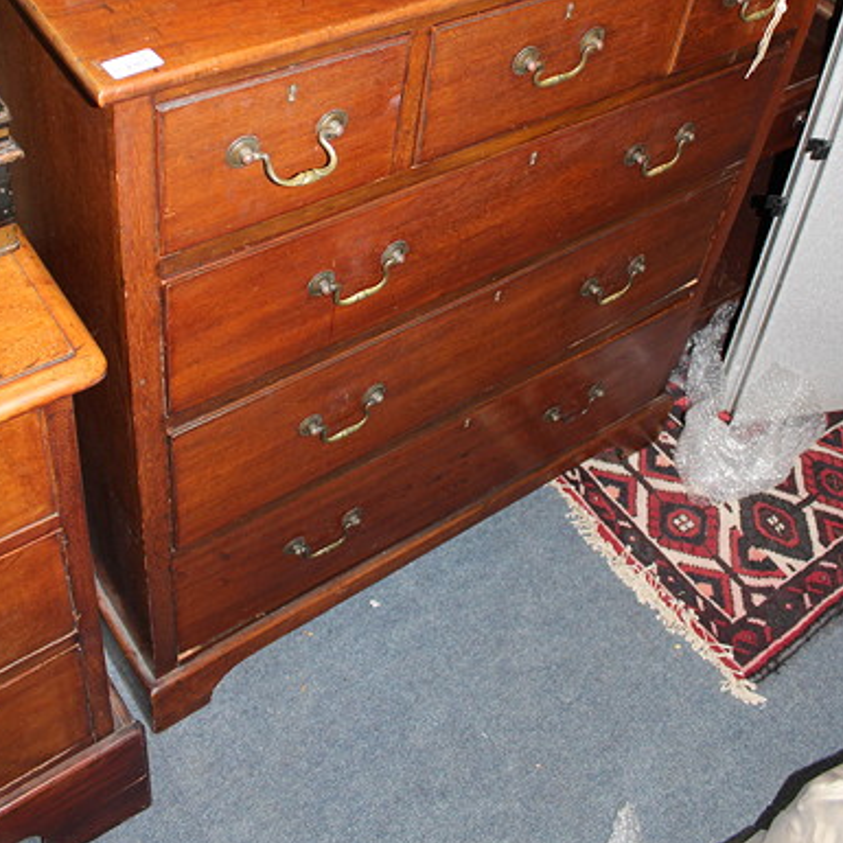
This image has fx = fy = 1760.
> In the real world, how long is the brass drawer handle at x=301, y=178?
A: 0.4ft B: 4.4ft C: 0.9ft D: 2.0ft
A
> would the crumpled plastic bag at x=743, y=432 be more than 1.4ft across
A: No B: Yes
A
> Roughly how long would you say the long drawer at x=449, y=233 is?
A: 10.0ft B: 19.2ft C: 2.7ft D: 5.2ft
C
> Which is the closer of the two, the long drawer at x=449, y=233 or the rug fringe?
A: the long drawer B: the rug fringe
A
